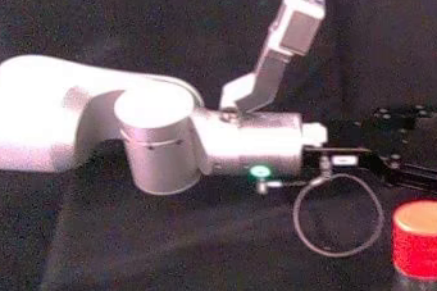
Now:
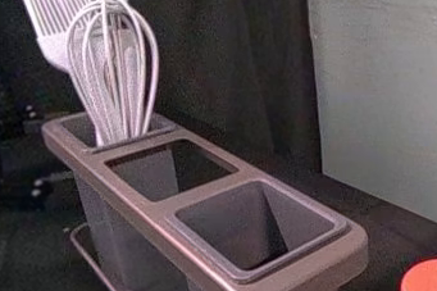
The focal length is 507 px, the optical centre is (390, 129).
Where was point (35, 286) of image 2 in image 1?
hidden
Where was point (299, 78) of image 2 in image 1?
out of view
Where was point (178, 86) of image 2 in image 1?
out of view
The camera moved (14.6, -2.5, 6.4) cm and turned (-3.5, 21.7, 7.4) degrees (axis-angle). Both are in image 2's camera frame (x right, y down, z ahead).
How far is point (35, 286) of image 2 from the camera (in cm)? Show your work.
Match in image 1: hidden, so can't triangulate
Depth: about 41.4 cm
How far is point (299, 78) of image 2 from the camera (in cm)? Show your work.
Match in image 1: out of view, so can't triangulate
Depth: about 97.7 cm
